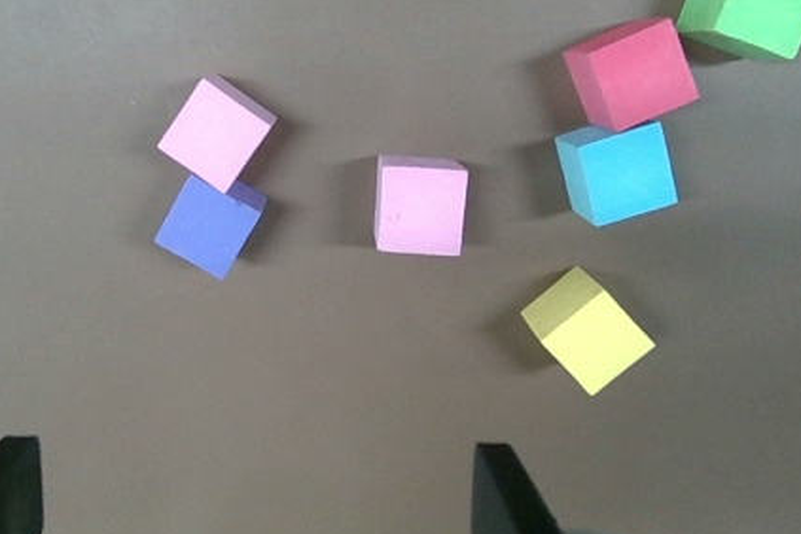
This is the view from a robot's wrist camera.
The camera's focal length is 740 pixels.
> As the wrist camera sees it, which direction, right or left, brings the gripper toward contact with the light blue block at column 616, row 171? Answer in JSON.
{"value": "right"}
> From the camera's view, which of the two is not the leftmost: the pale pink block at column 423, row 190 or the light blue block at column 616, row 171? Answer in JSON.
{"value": "the light blue block"}
